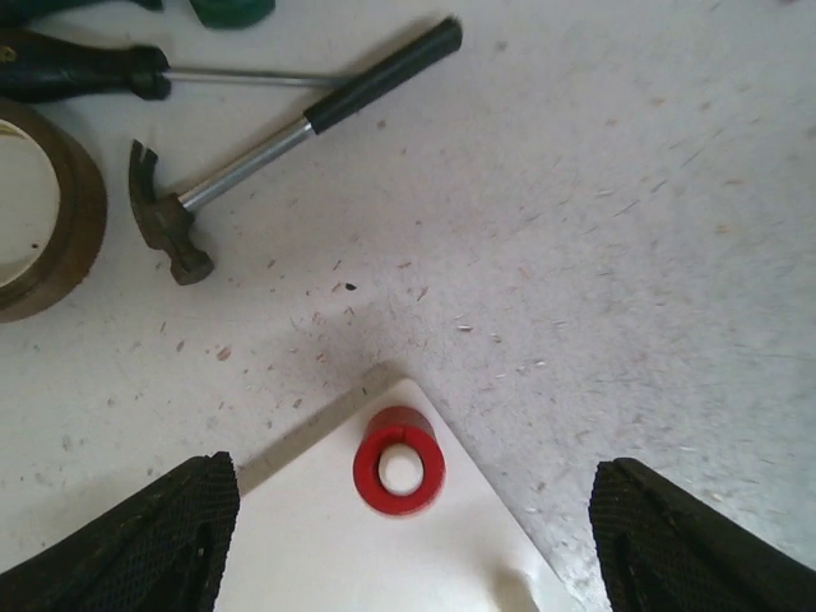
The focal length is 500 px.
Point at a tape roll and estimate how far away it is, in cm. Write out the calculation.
Location: (38, 277)
Edges: (53, 125), (53, 304)
Apparent span = 304 - 125 = 179 px
Real span: about 7.7 cm
Depth = focal length * real span / apparent span = 500 * 7.7 / 179 = 21.5 cm
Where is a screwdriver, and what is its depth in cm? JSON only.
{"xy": [43, 69], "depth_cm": 21.0}
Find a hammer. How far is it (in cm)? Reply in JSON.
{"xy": [166, 217], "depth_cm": 21.4}
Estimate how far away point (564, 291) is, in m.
0.23
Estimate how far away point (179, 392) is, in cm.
22.2
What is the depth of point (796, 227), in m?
0.24
